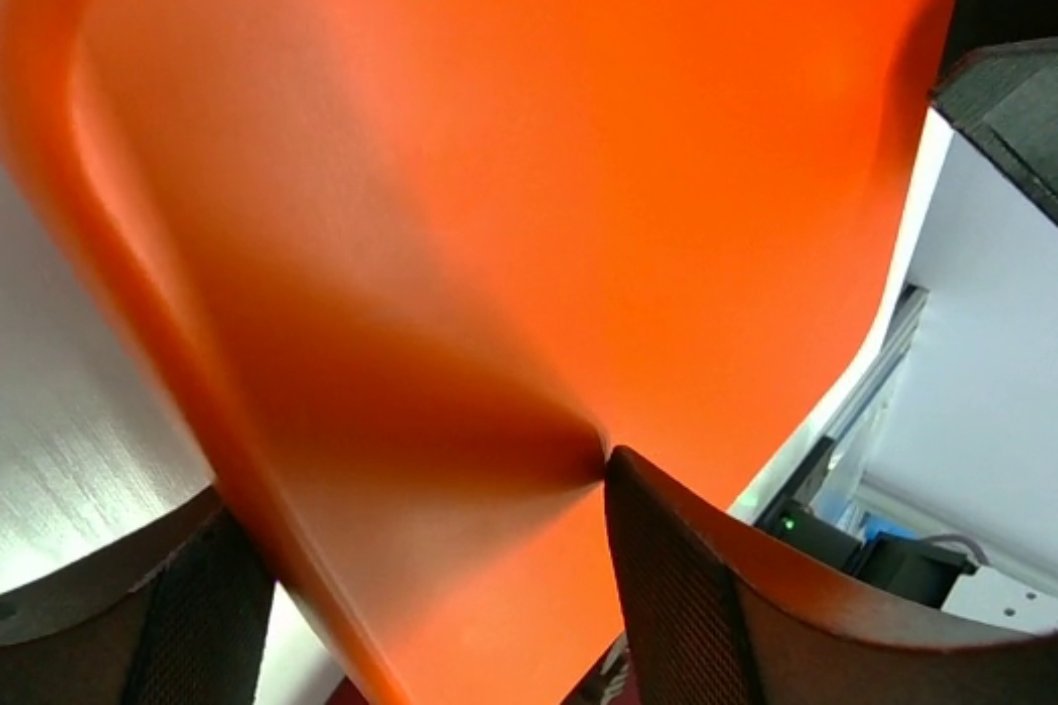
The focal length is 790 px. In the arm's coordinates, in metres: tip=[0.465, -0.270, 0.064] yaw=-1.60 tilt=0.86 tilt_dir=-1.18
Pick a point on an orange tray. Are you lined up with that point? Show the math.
Orange tray: pixel (470, 182)
Spot straight below the gripper: (443, 459)
Offset right in the image ~ -0.013 m, after correcting for the viewing angle (in raw pixels, the point is right of the landing spot)
Offset up in the image ~ 0.062 m
Image right, in the arm's axes = (cos(yaw), sin(yaw)) = (cos(-1.60), sin(-1.60)) = (-0.029, -1.000)
Image up, in the arm's axes = (-sin(yaw), cos(yaw)) = (1.000, -0.029)
Move = offset right * image right + offset up * image up = -0.013 * (-0.029, -1.000) + 0.062 * (1.000, -0.029) = (0.062, 0.011) m
Target = tip + move = (0.465, -0.270) + (0.062, 0.011) = (0.527, -0.259) m
Distance to move = sqrt(0.062**2 + 0.011**2) = 0.063 m
Lined up (within 0.02 m)? 0.063 >= 0.02, so no
